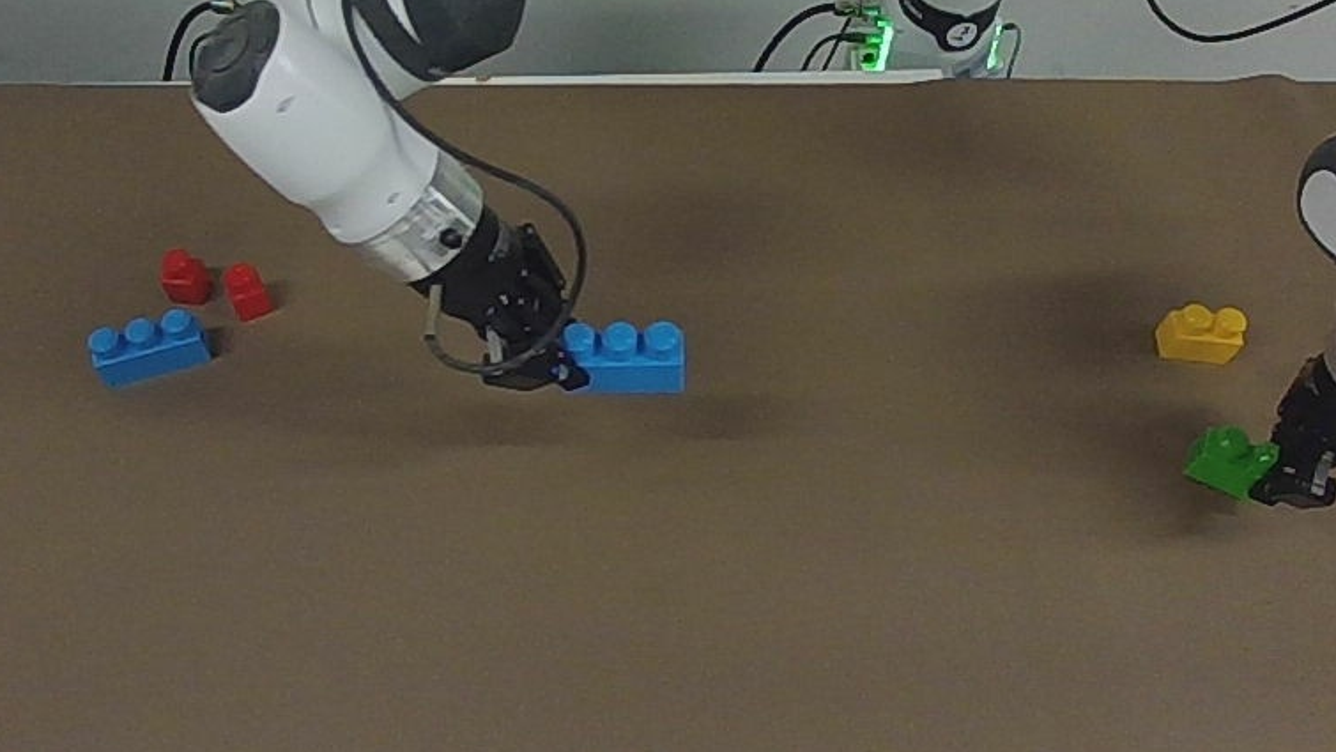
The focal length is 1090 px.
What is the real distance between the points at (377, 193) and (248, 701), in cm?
45.1
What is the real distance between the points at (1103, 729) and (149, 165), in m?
1.048
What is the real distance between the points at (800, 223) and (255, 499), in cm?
59.3
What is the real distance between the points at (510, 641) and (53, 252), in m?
0.619
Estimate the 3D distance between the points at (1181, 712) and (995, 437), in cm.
26.0
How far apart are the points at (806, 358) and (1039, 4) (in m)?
1.269
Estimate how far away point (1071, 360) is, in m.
1.031
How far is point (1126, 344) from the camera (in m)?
1.046
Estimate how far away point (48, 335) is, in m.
1.030
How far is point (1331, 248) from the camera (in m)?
0.751
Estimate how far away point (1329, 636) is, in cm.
88.7
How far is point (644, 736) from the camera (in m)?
0.836
